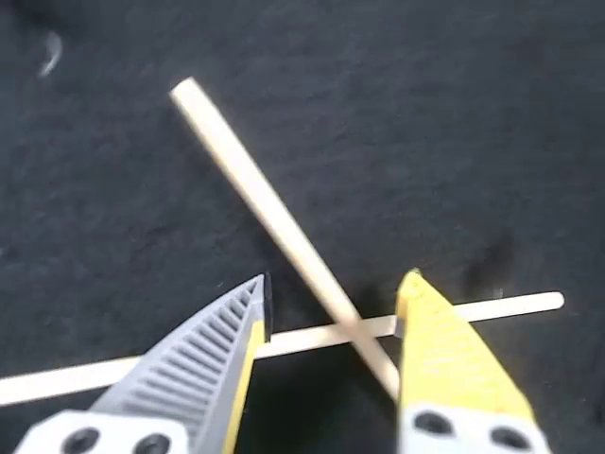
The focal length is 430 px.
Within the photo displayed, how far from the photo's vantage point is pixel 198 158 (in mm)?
111

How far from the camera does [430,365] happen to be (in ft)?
0.301

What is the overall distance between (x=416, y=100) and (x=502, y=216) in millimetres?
47

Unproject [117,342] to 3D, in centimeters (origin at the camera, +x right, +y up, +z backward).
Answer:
(-4.4, -3.1, -10.9)

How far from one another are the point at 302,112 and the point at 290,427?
0.294 feet

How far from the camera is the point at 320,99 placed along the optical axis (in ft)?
0.395

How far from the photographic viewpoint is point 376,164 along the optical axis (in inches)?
4.95

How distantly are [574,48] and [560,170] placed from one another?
0.136ft

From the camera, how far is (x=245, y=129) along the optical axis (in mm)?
115

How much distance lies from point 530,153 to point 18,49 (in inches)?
5.84

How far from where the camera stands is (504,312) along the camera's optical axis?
0.141 meters

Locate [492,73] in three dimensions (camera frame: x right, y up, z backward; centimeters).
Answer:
(6.3, 4.7, -13.6)

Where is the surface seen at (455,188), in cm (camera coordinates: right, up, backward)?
(5.0, 1.0, -13.3)

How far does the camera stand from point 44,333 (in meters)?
0.105

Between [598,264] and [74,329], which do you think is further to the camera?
[598,264]

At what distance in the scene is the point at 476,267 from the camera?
137mm

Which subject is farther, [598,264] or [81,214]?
[598,264]

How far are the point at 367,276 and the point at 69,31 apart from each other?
0.100 m

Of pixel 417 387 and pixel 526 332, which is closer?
pixel 417 387

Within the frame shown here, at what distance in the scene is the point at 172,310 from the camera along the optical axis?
11.1cm

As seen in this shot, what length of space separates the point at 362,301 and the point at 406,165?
4.2 cm
